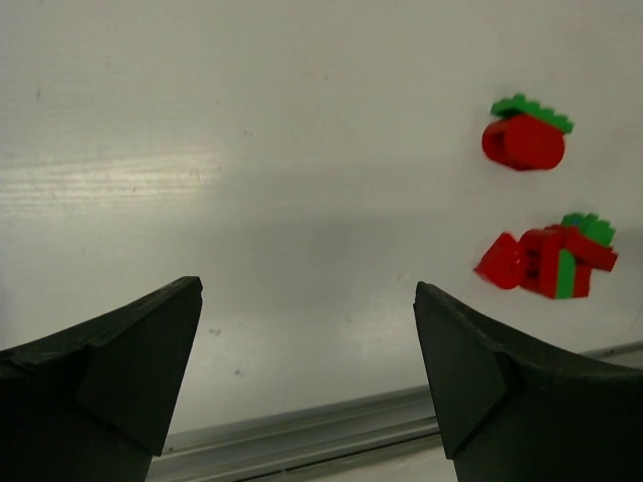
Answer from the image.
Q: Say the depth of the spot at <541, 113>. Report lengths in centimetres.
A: That's 32.8 centimetres.
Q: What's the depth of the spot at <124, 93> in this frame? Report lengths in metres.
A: I'd say 0.279 metres.
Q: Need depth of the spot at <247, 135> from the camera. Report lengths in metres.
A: Depth: 0.304 metres.
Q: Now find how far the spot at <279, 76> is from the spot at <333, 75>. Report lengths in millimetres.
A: About 43 millimetres, straight-line.
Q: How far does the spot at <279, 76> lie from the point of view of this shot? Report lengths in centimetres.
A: Depth: 30.3 centimetres.
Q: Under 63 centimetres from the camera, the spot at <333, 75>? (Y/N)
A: Y
